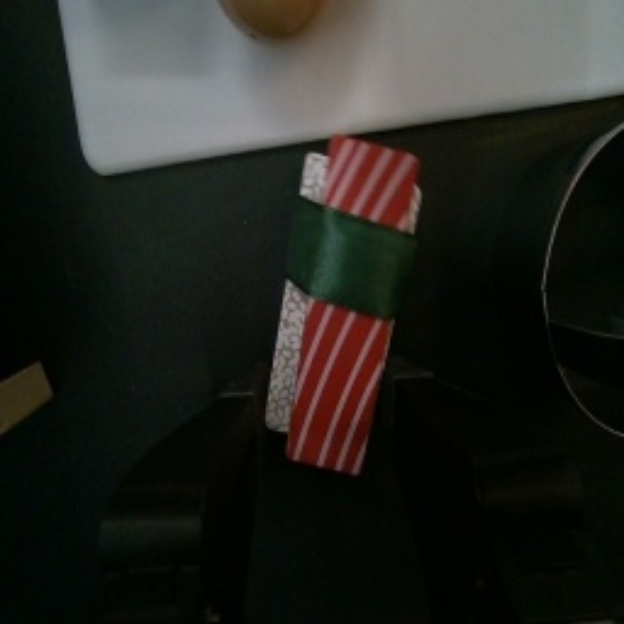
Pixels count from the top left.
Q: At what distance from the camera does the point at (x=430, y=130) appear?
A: 13.3cm.
